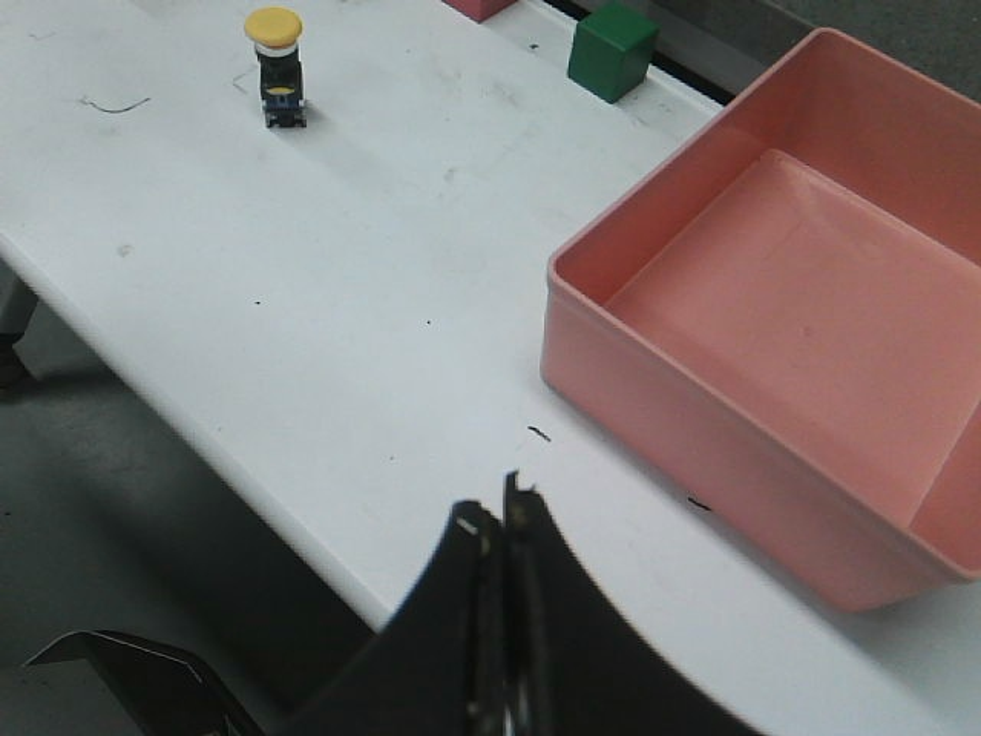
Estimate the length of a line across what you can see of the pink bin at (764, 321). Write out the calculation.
Real size ≈ 28.5 cm
Edges: (761, 78), (761, 546)
Apparent size = 546 − 78 = 468 px
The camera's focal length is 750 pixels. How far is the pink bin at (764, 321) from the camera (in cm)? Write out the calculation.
Distance from the camera = focal length × real size / apparent size = 750 × 28.5 / 468 = 45.7 cm
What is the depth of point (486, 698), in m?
0.072
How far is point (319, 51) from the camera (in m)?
0.609
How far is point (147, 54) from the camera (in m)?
0.589
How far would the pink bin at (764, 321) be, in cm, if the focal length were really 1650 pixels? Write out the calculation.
Distance from the camera = focal length × real size / apparent size = 1650 × 28.5 / 468 = 100.5 cm
